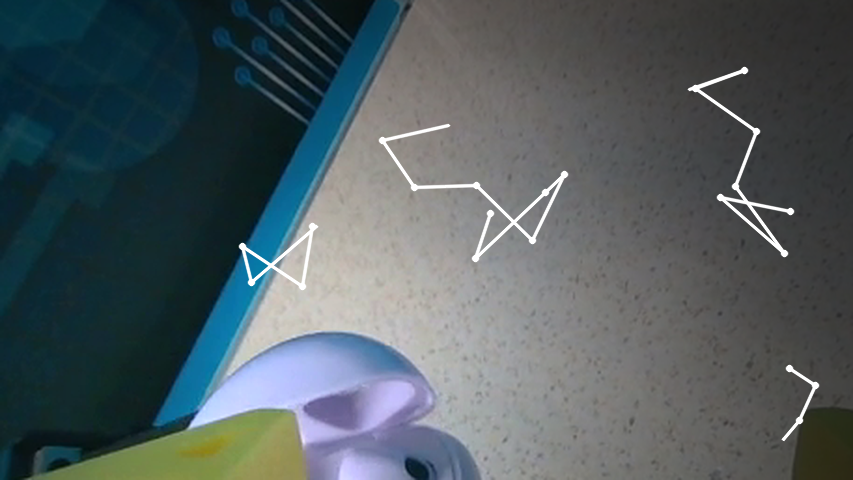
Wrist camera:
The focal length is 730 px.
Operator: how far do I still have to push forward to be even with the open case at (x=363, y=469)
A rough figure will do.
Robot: 20 mm
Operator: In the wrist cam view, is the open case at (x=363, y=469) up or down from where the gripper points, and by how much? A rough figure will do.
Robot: Down: 27 mm
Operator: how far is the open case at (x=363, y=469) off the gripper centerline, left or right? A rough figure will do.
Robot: Left: 31 mm
